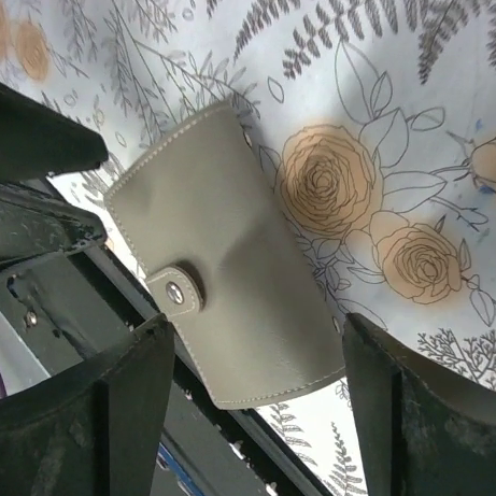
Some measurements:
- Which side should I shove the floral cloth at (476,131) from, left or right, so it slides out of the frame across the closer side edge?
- left
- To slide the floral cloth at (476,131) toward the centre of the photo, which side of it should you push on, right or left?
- right
